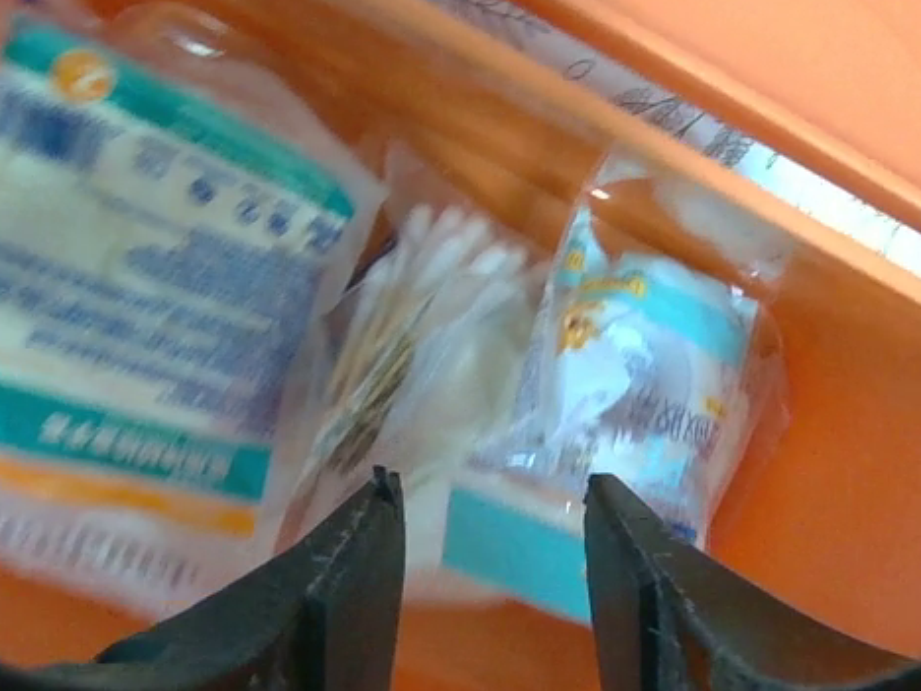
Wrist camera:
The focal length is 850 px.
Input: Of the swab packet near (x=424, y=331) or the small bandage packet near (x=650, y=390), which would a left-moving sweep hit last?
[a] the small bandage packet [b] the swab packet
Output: b
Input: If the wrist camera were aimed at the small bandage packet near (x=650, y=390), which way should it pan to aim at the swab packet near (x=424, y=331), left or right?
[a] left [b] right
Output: a
